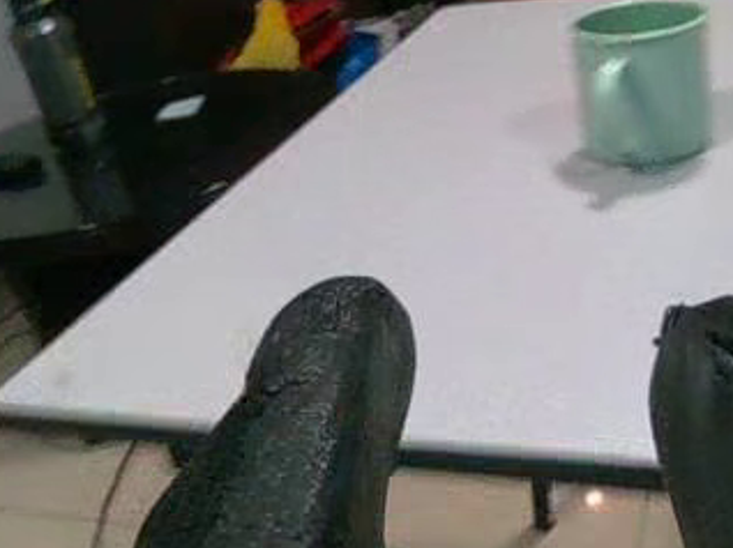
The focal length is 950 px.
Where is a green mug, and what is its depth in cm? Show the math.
Pixel: (644, 84)
Opposite edges: (578, 89), (709, 81)
Size in pixels = √((709 − 578)² + (89 − 81)²) = 131 px
Physical size ≈ 7.1 cm
Depth = focal length × physical size / size in pixels = 950 × 7.1 / 131 = 51.5 cm
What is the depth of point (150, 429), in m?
0.40
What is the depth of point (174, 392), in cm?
41.4
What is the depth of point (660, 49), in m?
0.50
